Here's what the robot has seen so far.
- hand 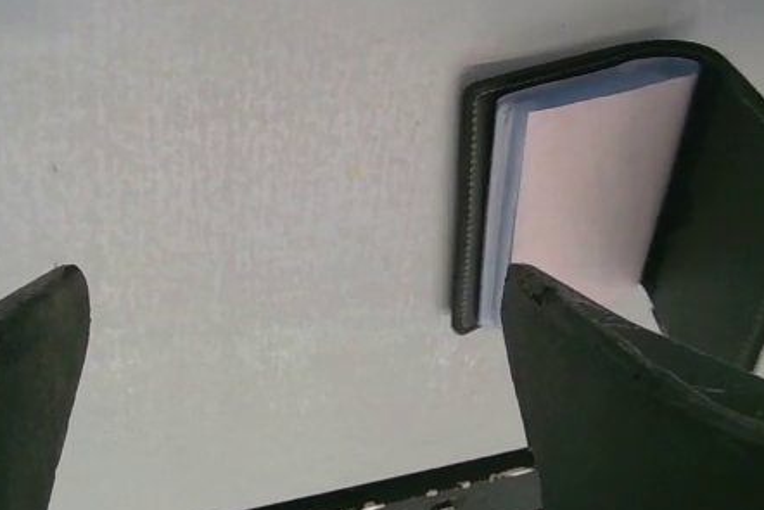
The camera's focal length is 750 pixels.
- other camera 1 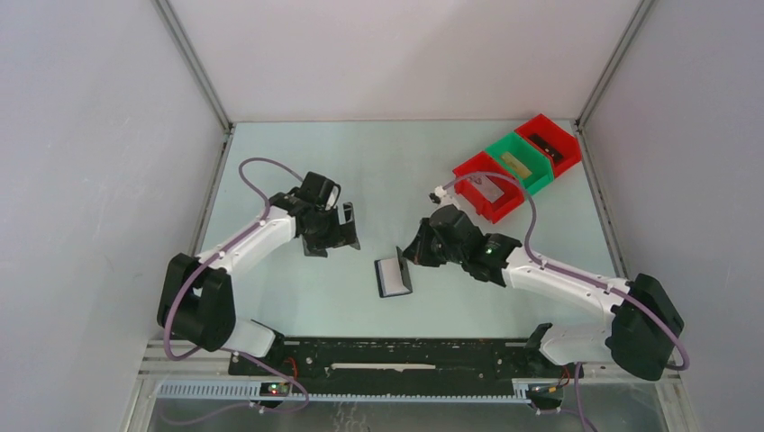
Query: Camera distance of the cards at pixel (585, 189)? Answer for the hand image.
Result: around 25.6cm
